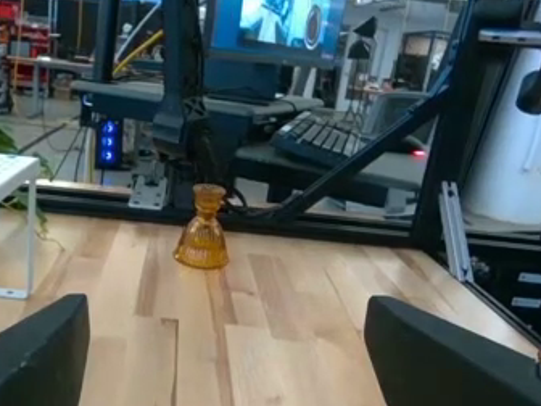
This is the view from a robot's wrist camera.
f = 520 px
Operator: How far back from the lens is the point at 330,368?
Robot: That's 476 millimetres.
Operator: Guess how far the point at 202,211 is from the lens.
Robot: I'd say 645 millimetres.
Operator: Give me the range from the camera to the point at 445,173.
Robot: It's roughly 800 millimetres from the lens.
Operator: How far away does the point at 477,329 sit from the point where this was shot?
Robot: Roughly 597 millimetres from the viewpoint.
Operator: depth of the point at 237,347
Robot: Approximately 476 millimetres.
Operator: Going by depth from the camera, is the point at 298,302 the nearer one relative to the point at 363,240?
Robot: yes
